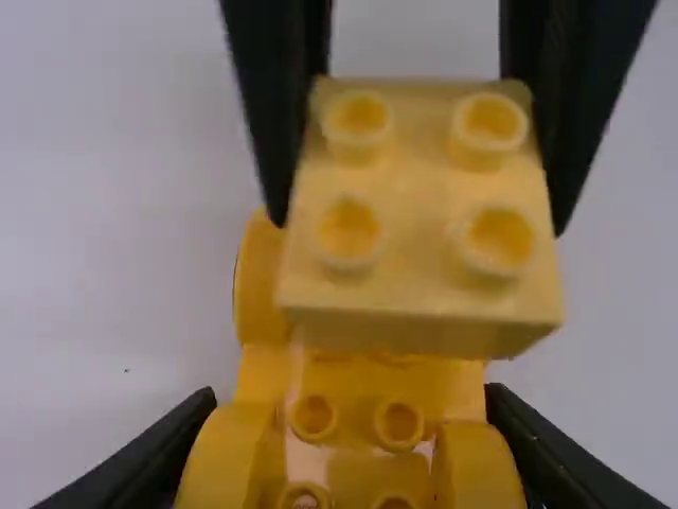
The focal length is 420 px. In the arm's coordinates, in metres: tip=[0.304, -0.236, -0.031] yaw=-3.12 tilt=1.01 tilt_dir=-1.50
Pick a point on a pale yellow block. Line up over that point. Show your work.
Pale yellow block: at (418, 200)
Spot straight below the gripper: (350, 408)
Gap right in the image ~ 0.012 m
Gap up in the image ~ 0.013 m
Image right, in the arm's axes = (cos(yaw), sin(yaw)) = (cos(-3.12), sin(-3.12)) = (-1.000, -0.022)
Image up, in the arm's axes = (-sin(yaw), cos(yaw)) = (0.022, -1.000)
Move = gap right * image right + gap up * image up = 0.012 * (-1.000, -0.022) + 0.013 * (0.022, -1.000) = (-0.012, -0.013) m
Goal = tip + move = (0.304, -0.236) + (-0.012, -0.013) = (0.292, -0.249) m
Distance to move = sqrt((-0.012)**2 + (-0.013)**2) = 0.018 m
Lined up to begin with (within 0.02 m)? 0.018 < 0.02, so yes
